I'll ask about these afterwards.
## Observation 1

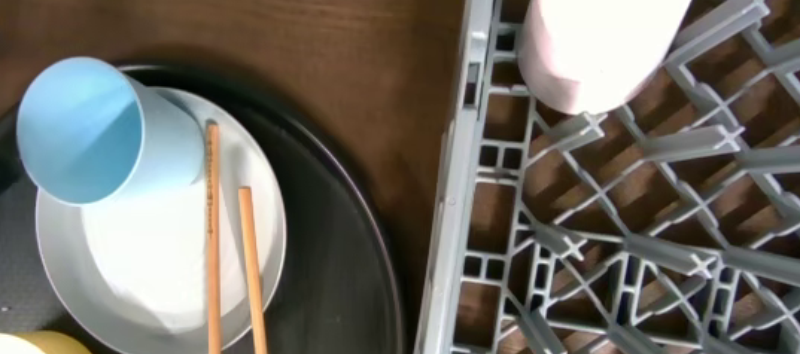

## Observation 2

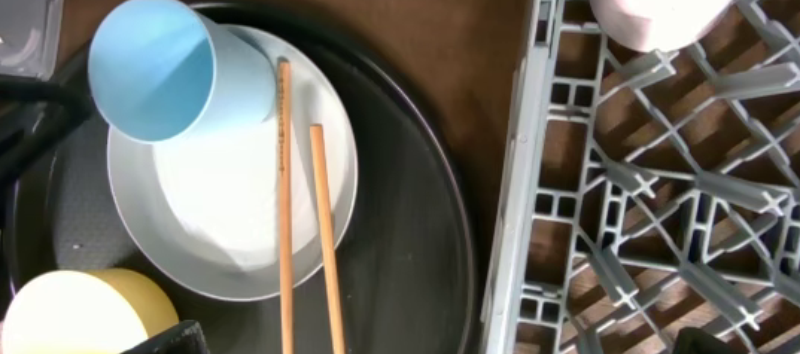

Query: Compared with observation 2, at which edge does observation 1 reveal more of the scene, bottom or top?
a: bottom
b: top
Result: b
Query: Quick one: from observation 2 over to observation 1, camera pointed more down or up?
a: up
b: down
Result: a
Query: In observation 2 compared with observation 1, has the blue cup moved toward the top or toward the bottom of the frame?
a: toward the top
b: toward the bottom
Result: a
